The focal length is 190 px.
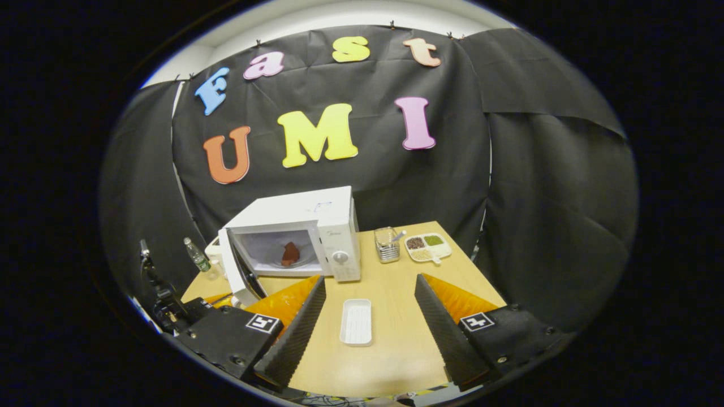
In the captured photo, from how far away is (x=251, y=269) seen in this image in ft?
1.737

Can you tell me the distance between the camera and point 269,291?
19.40 inches

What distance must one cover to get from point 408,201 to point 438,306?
0.863 meters

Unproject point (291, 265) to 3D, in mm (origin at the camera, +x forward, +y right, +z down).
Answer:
(569, -255, 230)

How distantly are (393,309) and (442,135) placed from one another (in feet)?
2.895

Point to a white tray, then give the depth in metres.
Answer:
(356, 322), 0.370 metres

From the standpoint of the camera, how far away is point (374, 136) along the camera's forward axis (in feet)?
2.613

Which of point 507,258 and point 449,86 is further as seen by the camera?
point 507,258

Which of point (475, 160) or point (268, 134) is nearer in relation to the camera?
point (268, 134)

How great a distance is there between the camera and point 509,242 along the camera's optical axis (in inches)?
30.89

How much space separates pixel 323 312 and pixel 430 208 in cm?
77.7

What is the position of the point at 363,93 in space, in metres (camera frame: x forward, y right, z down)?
(0.723, -0.003, -0.633)

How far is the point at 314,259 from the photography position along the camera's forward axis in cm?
60.0

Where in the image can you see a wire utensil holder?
(387, 245)

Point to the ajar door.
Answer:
(236, 270)

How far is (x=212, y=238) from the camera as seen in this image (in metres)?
0.874

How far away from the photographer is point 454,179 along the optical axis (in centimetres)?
88.4

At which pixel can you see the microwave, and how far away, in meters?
(317, 212), 0.507 meters

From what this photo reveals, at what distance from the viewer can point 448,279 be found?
19.02 inches

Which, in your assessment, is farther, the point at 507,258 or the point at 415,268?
the point at 507,258

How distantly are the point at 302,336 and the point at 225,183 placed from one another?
3.386 ft

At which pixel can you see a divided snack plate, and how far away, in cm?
(428, 247), 64.8 cm
